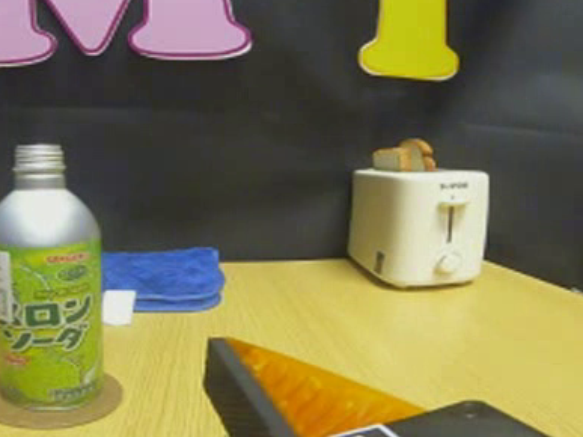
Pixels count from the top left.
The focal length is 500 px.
Between point (x=73, y=217) and the small white toaster at (x=419, y=223), the distance is 364 mm.
From the camera's viewpoint, the farther of point (x=73, y=217) and point (x=92, y=363) is point (x=92, y=363).
From the viewpoint of this photo, the small white toaster at (x=419, y=223) is 490 mm away.
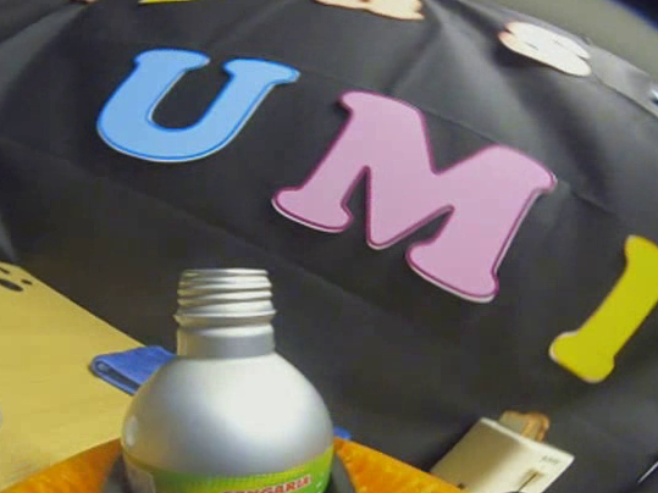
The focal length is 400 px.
Between point (x=5, y=269) and point (x=230, y=128), the distance is 472 mm.
From the camera's viewpoint, the farther of point (x=84, y=61) and point (x=202, y=315) is point (x=84, y=61).
From the viewpoint of this photo, point (x=308, y=10) is 606 mm away.
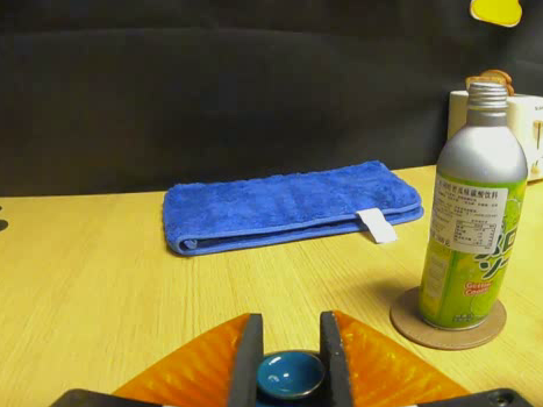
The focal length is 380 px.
Between point (x=304, y=357) and the teacup lid at (x=290, y=375), the distance is 11 mm.
From the camera's viewpoint, the farther of point (x=298, y=50) and the teacup lid at (x=290, y=375) is point (x=298, y=50).
From the viewpoint of this photo, point (x=57, y=142) is 508 mm away.
